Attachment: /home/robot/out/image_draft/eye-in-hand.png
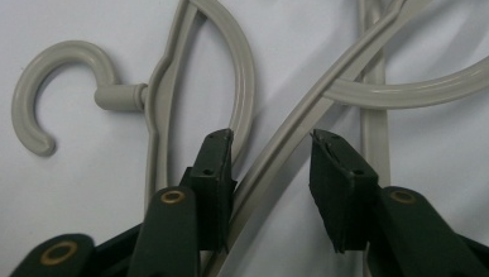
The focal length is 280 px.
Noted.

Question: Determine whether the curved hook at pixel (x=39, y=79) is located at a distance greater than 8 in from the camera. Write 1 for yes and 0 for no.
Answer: 0

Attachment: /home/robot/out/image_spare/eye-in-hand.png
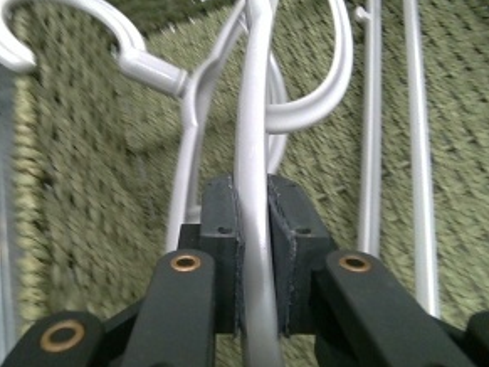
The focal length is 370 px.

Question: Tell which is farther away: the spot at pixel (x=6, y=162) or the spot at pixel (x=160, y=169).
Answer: The spot at pixel (x=6, y=162)

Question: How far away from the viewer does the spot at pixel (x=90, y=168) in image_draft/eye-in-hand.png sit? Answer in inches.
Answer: ~5.4 in

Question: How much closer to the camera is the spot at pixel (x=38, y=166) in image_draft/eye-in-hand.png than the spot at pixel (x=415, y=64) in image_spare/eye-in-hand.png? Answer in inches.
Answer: 3.7 in

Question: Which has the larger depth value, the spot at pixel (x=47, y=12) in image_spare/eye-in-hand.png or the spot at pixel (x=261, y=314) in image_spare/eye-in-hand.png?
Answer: The spot at pixel (x=47, y=12) in image_spare/eye-in-hand.png

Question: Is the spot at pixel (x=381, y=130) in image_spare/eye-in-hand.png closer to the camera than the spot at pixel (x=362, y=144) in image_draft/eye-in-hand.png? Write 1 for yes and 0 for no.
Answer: 0

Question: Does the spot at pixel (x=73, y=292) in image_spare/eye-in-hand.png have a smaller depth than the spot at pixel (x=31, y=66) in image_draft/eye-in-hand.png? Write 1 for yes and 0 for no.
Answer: 1

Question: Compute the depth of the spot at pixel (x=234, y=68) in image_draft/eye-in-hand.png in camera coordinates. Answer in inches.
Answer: ~5.5 in

